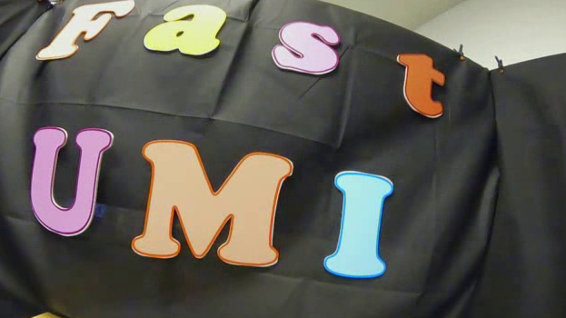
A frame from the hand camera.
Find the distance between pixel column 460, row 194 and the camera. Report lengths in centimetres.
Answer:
81
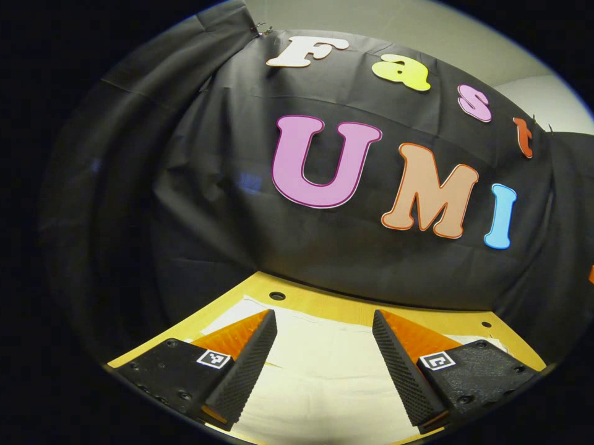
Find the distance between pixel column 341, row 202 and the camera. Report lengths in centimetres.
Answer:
54
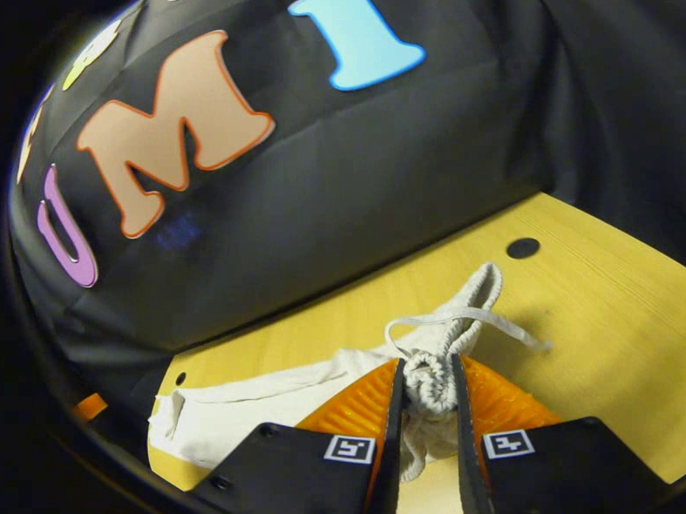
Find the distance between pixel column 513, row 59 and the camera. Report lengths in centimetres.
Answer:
31
